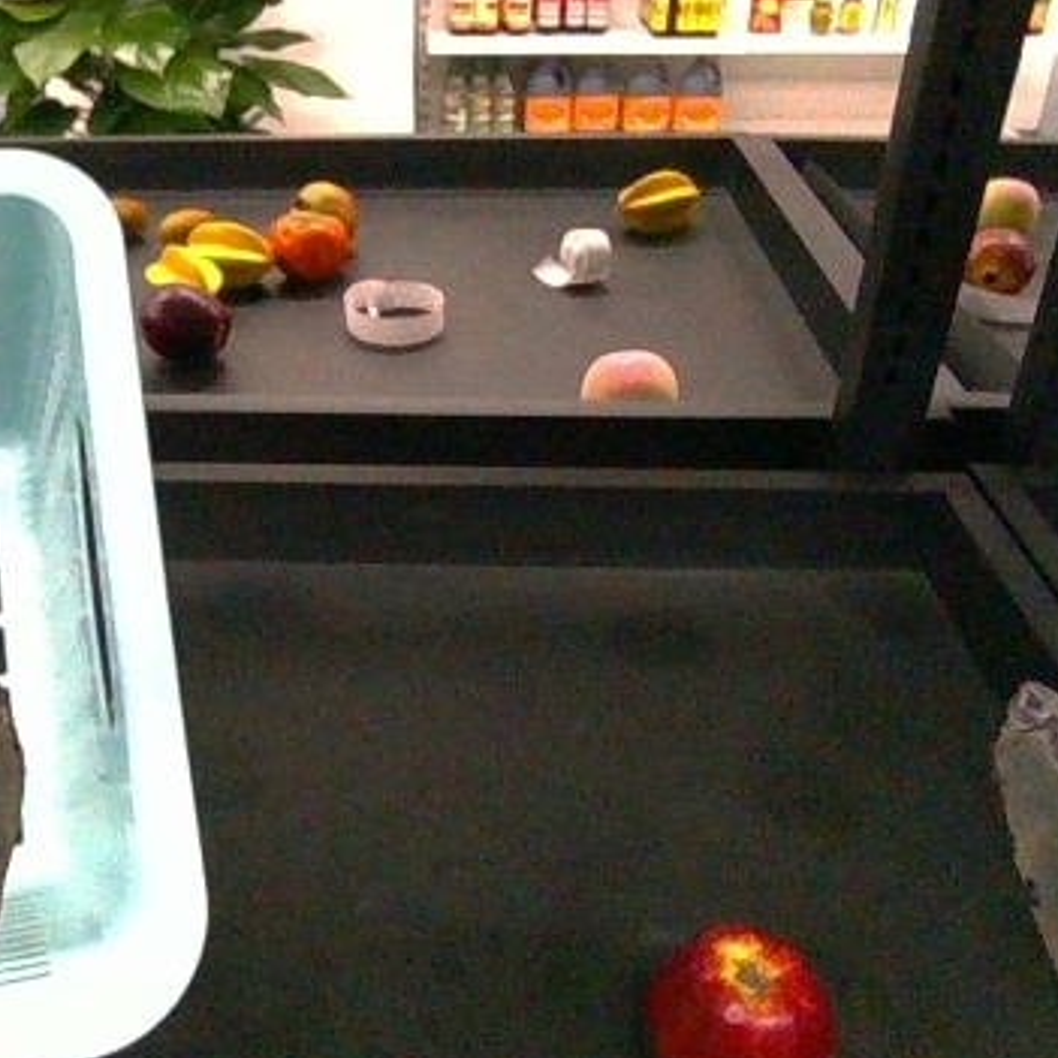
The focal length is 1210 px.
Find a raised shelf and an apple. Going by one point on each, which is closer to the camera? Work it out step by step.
Raised shelf: at (474, 354), depth ≈ 114.4 cm
Apple: at (739, 1026), depth ≈ 48.3 cm
Comparison: 48.3 < 114.4
Closer to the camera: apple
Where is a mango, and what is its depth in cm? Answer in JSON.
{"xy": [227, 254], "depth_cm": 126.1}
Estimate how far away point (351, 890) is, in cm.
61.8
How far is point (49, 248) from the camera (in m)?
0.406
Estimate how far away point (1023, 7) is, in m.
0.700
